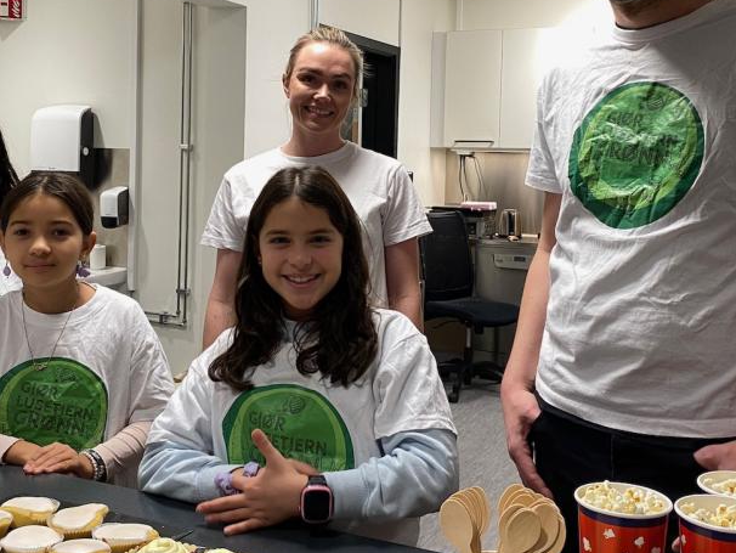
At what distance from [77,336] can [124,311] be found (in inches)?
4.3

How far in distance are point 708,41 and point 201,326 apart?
326cm

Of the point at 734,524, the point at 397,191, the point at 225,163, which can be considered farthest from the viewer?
the point at 225,163

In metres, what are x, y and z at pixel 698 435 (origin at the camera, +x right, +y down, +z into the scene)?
(0.50, 0.24, 1.38)

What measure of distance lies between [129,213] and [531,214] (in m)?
3.02

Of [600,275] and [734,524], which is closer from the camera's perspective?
[734,524]

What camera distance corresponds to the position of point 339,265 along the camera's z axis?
1.55 metres

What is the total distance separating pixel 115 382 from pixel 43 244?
30 centimetres

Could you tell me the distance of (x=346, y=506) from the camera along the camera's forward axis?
1.30 meters

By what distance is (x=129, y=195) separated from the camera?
4329mm

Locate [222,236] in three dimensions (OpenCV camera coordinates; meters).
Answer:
(-0.36, -0.10, 2.21)

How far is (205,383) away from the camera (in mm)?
1537

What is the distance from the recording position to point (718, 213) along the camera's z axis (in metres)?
1.36

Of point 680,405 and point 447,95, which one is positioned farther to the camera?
point 447,95

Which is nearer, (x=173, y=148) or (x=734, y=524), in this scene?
(x=734, y=524)

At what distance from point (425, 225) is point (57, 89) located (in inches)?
110

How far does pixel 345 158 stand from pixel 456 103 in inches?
162

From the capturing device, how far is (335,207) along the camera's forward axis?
61.8 inches

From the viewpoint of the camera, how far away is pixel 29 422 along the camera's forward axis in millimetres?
1688

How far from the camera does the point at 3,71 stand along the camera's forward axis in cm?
440

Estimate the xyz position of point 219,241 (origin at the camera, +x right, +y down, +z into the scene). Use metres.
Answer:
(-0.37, -0.09, 2.21)

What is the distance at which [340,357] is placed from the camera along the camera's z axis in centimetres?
149

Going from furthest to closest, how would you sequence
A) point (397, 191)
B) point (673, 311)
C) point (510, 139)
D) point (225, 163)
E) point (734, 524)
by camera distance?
point (510, 139) > point (225, 163) > point (397, 191) > point (673, 311) > point (734, 524)
